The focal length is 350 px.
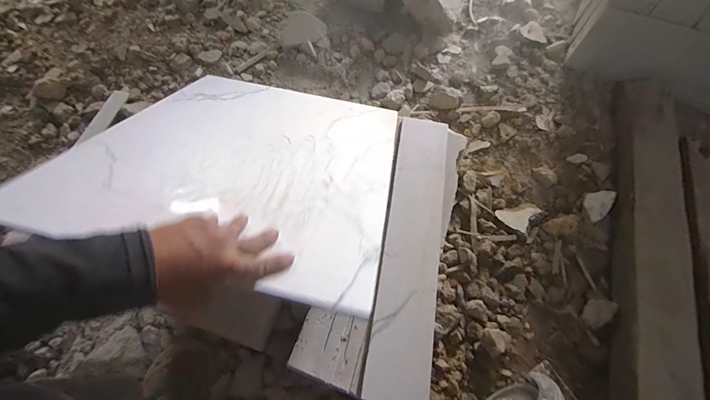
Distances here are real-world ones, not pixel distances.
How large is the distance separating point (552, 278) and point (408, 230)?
0.36 metres

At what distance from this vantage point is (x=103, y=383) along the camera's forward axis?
1.511 ft

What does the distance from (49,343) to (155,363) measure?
0.731 feet

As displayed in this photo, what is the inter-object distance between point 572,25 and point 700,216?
0.74 m

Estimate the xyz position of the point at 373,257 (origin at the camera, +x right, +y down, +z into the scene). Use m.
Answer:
(0.021, 0.070, 0.430)

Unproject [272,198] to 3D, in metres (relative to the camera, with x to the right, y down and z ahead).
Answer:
(-0.120, -0.003, 0.498)

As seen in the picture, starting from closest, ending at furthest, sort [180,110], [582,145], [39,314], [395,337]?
[39,314], [395,337], [180,110], [582,145]

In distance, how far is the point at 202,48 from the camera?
1057 millimetres

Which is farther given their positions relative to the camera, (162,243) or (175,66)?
(175,66)

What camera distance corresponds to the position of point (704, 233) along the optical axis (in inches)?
30.98

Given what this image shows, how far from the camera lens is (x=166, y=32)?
107.8cm

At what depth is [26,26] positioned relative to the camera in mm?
1046

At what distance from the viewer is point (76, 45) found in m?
1.03

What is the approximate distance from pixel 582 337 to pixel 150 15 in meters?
1.48

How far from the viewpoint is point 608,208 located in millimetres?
849

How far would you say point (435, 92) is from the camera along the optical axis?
1023 mm

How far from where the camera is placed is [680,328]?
68.7 centimetres

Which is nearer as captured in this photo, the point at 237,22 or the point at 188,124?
the point at 188,124

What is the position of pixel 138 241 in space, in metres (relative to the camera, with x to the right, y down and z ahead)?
(-0.193, 0.037, 0.299)

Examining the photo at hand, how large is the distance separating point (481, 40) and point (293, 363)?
110.8 cm

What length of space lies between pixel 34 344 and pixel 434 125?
37.18 inches

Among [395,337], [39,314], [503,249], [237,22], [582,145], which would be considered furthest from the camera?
[237,22]

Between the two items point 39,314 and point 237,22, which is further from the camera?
point 237,22
